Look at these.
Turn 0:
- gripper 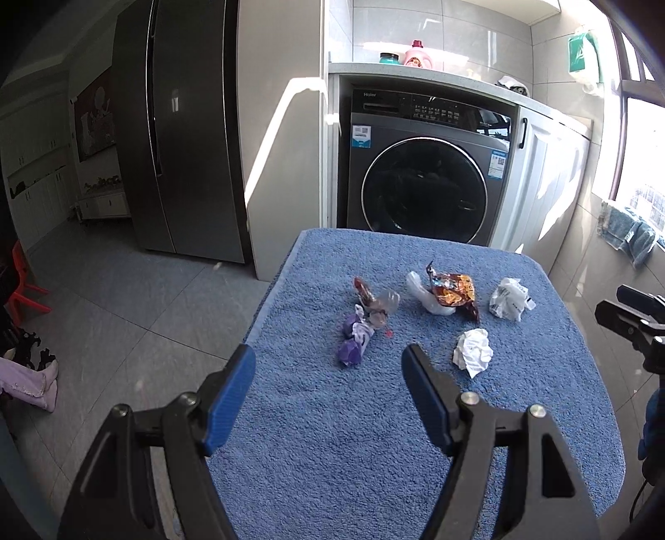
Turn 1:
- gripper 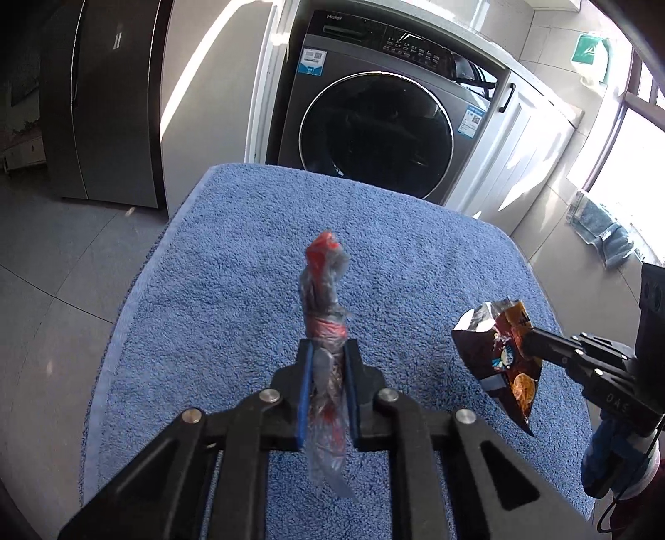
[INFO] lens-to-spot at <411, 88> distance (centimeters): 53.5
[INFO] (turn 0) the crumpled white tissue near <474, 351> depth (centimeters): 27.0
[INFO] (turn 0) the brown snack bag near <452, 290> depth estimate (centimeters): 35.0
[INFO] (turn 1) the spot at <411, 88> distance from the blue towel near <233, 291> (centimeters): 70.6
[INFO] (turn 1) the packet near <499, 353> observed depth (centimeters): 14.7
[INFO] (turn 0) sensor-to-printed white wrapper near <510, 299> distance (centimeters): 33.7
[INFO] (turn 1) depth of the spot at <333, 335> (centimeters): 12.0
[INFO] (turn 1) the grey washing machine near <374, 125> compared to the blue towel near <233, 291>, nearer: blue towel
